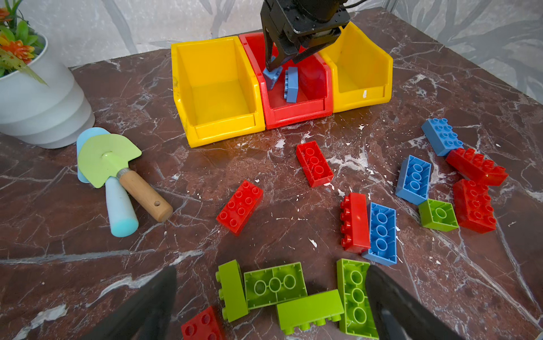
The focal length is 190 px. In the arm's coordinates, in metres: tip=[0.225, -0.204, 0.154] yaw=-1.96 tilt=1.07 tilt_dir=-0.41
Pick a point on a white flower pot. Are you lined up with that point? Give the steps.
White flower pot: pixel (46, 114)
Going straight down, the gripper lands at: (263, 295)
Offset right in the image ≈ -0.300 m
Offset up in the image ≈ 0.197 m
Image right, in the arm's axes = (cos(yaw), sin(yaw)) = (cos(-1.96), sin(-1.96)) = (-0.379, -0.925)
Image up, in the arm's axes = (-sin(yaw), cos(yaw)) = (0.925, -0.379)
Move = offset right × image right + offset up × image up = -0.300 × (-0.379, -0.925) + 0.197 × (0.925, -0.379) = (0.296, 0.203) m
Target = tip + move = (0.225, -0.204) + (0.296, 0.203) = (0.521, -0.001) m
Distance to move = √(0.296² + 0.203²) = 0.359 m
Lined up (within 0.02 m)? 0.359 ≥ 0.02, so no
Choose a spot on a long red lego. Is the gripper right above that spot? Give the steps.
Long red lego: pixel (355, 228)
Going straight down, the gripper lands at: (263, 295)
Offset right in the image ≈ 0.109 m
Offset up in the image ≈ 0.062 m
Image right, in the arm's axes = (cos(yaw), sin(yaw)) = (cos(-1.96), sin(-1.96)) = (-0.379, -0.925)
Image up, in the arm's axes = (-sin(yaw), cos(yaw)) = (0.925, -0.379)
Move = offset right × image right + offset up × image up = 0.109 × (-0.379, -0.925) + 0.062 × (0.925, -0.379) = (0.016, -0.124) m
Target = tip + move = (0.225, -0.204) + (0.016, -0.124) = (0.241, -0.328) m
Distance to move = √(0.016² + (-0.124)²) = 0.125 m
Lined up (within 0.02 m)? 0.125 ≥ 0.02, so no
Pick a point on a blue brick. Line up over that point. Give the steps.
Blue brick: pixel (442, 137)
Going straight down, the gripper lands at: (263, 295)
Offset right in the image ≈ 0.299 m
Offset up in the image ≈ 0.208 m
Image right, in the arm's axes = (cos(yaw), sin(yaw)) = (cos(-1.96), sin(-1.96)) = (-0.379, -0.925)
Image up, in the arm's axes = (-sin(yaw), cos(yaw)) = (0.925, -0.379)
Move = offset right × image right + offset up × image up = 0.299 × (-0.379, -0.925) + 0.208 × (0.925, -0.379) = (0.079, -0.355) m
Target = tip + move = (0.225, -0.204) + (0.079, -0.355) = (0.304, -0.559) m
Distance to move = √(0.079² + (-0.355)²) = 0.364 m
Lined up already (within 0.02 m)? 0.364 ≥ 0.02, so no
